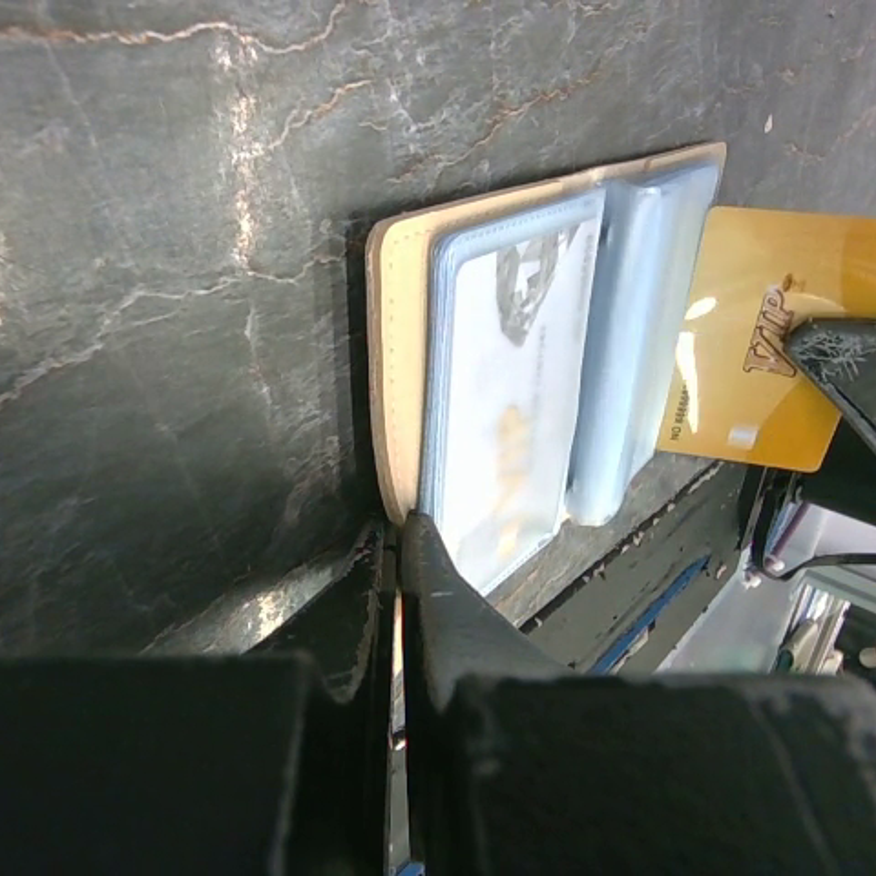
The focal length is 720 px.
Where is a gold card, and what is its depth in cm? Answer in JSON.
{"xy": [776, 269], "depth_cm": 21.3}
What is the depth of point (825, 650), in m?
1.22
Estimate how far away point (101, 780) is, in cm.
3.0
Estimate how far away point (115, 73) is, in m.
0.08
